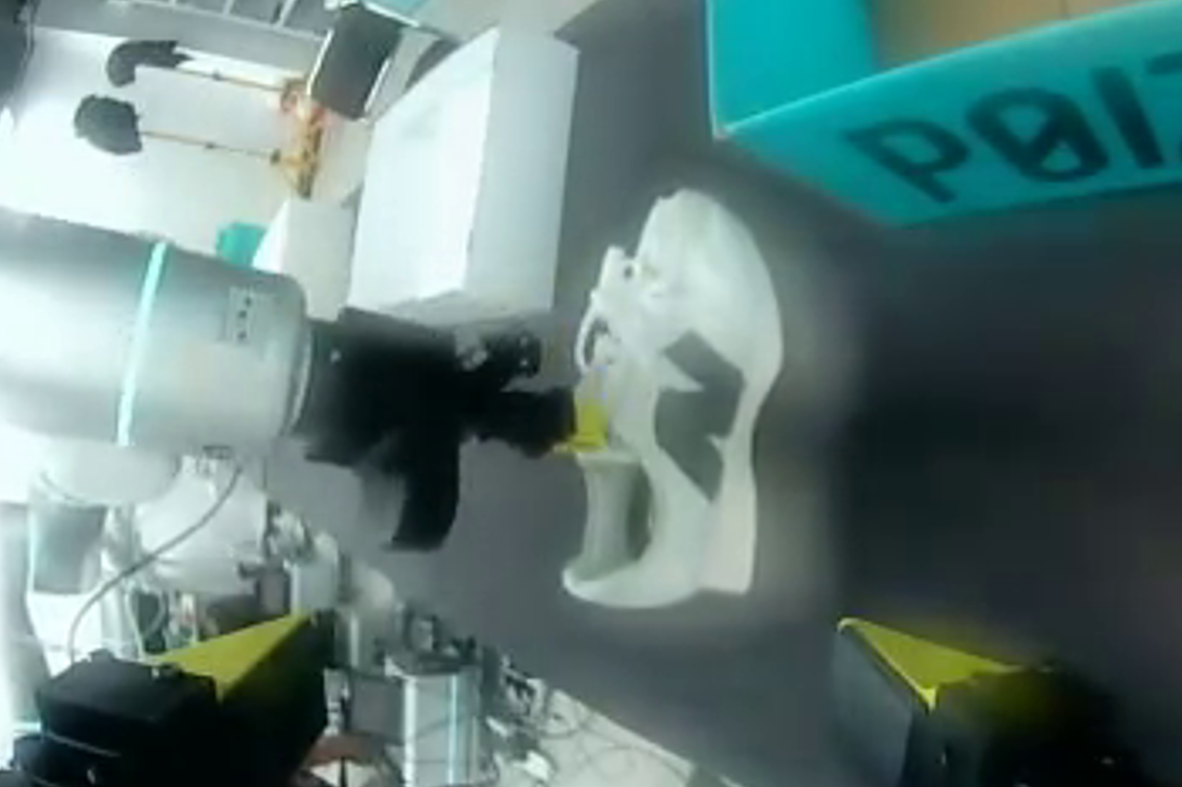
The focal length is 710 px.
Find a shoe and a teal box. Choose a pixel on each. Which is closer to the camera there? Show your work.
Shoe: at (680, 339), depth ≈ 45.8 cm
Teal box: at (950, 146), depth ≈ 28.1 cm
Compare the depths: 28.1 < 45.8
Closer: teal box
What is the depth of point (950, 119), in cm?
25.7
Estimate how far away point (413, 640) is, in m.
2.450
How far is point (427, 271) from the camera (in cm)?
73.3
